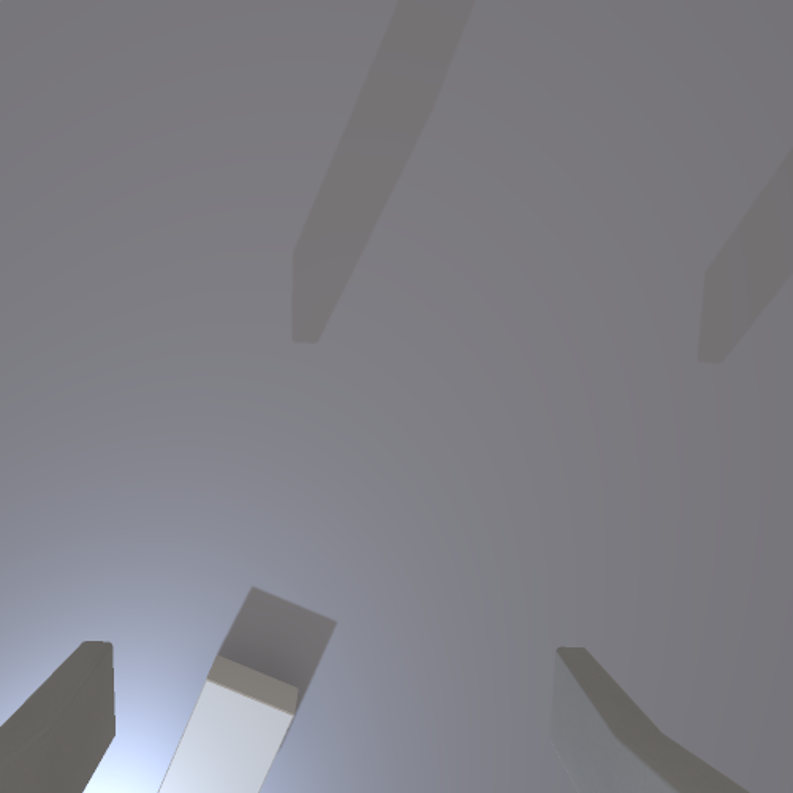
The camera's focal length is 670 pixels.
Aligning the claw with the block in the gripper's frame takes 1.2 in left and 1.4 in down.
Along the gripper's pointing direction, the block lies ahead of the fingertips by 1.4 in.
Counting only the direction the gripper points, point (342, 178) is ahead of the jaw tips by 2.1 in.
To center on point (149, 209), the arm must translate left.
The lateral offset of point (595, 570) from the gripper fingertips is 2.9 in right.
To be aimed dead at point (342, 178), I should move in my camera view up.
